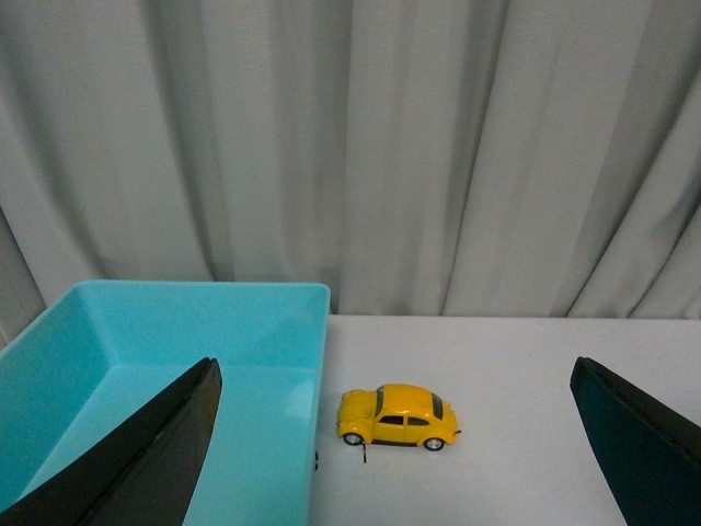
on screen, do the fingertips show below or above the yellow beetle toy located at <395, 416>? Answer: above
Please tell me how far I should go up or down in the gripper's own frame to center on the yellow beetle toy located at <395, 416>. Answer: 220 millimeters down
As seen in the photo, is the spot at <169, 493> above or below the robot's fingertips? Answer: below
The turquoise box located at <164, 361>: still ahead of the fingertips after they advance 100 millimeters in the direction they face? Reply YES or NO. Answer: YES
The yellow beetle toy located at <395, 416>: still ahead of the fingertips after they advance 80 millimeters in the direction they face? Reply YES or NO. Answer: YES
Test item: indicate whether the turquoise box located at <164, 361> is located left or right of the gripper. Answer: left
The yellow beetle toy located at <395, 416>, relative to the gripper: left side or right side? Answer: right
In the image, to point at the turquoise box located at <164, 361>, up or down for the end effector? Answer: down
